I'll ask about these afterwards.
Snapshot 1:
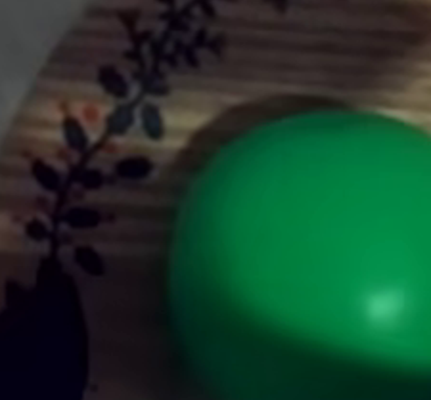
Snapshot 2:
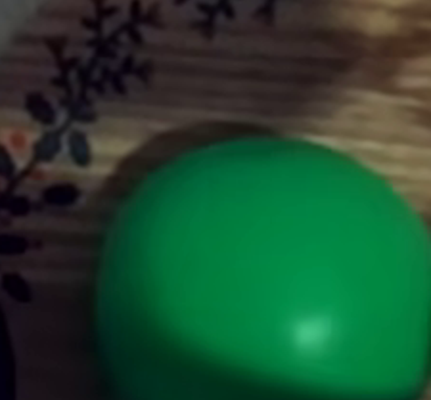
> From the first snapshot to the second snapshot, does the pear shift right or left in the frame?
left
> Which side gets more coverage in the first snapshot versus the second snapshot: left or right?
left
